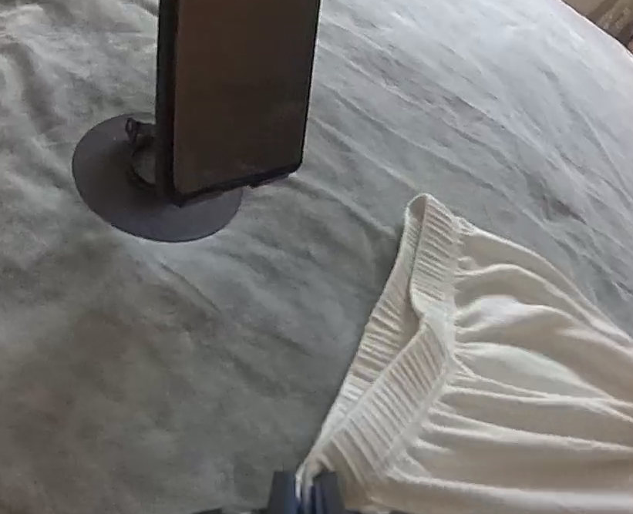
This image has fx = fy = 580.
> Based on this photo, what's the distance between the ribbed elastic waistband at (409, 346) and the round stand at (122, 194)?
5.9 in
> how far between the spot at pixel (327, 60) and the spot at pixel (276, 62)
8.5 in
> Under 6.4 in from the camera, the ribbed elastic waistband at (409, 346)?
Nope
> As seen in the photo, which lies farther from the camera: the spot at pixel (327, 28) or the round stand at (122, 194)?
The spot at pixel (327, 28)
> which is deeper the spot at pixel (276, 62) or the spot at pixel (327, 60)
The spot at pixel (327, 60)
